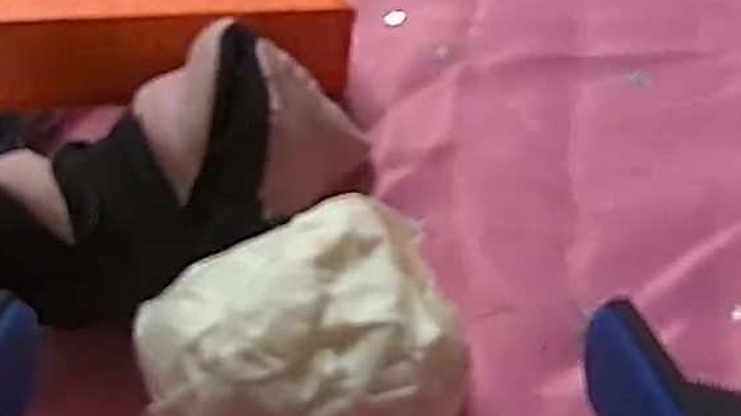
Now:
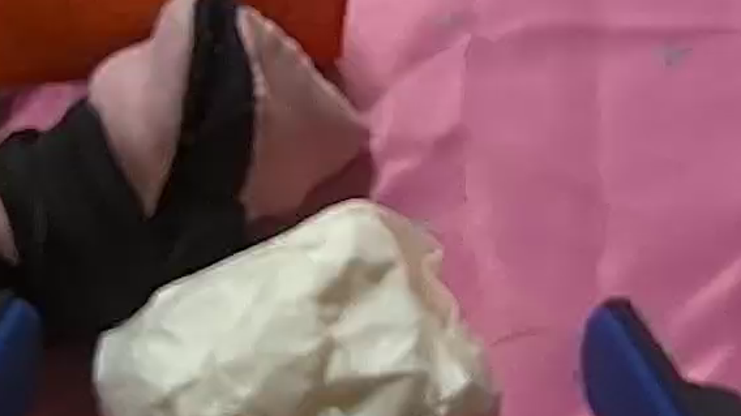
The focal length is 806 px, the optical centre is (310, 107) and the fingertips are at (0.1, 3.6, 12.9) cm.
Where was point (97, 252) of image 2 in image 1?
[140, 234]
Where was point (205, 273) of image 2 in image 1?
[229, 251]
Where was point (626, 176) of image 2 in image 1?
[595, 180]
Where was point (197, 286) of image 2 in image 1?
[222, 259]
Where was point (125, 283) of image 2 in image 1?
[163, 260]
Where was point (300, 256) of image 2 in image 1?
[304, 232]
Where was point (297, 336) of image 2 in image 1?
[298, 289]
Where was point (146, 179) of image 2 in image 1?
[181, 176]
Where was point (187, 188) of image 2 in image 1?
[214, 184]
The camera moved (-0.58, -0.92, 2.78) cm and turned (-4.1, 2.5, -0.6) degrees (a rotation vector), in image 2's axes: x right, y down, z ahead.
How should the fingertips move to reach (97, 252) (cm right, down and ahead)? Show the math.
Same point in image 1: (140, 234)
Lens distortion: small
With the camera's turn undone = (140, 234) rotated by (4.1, -2.5, 0.6) degrees = (103, 174)
Parallax in y = 174 - 252 = -78 px
Pixels from centre = 174 - 107 = 67 px
Depth = (focal length · move down - pixels from centre · move ahead) / parallax = (806 · (-0.92) - 67 · 2.78) / (-78) = (-741.52 - 186.26) / (-78) = -927.78 / (-78) = 11.9 cm
Right of the camera ≈ -3.3 cm
Down from the camera ≈ 2.2 cm
Offset = (right, down, depth) - fingertips = (-3.3, 2.2, 11.9) - (0.1, 3.6, 12.9) = (-3.4, -1.4, -1.0) cm
Between the fingers? maybe
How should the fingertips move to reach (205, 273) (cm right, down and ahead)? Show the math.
Same point in image 1: (229, 251)
Lens distortion: small
With the camera's turn undone = (229, 251) rotated by (4.1, -2.5, 0.6) degrees = (193, 192)
Parallax in y = 192 - 273 = -81 px
Pixels from centre = 192 - 107 = 85 px
Depth = (focal length · move down - pixels from centre · move ahead) / parallax = (806 · (-0.92) - 85 · 2.78) / (-81) = (-741.52 - 236.3) / (-81) = -977.82 / (-81) = 12.1 cm
Right of the camera = (x - centre x) · depth / focal length = (205 - 310) · 12.1 / 806 = -1.6 cm
Down from the camera = (y - centre y) · depth / focal length = (273 - 107) · 12.1 / 806 = 2.5 cm
Offset = (right, down, depth) - fingertips = (-1.6, 2.5, 12.1) - (0.1, 3.6, 12.9) = (-1.7, -1.1, -0.8) cm
Between the fingers? maybe
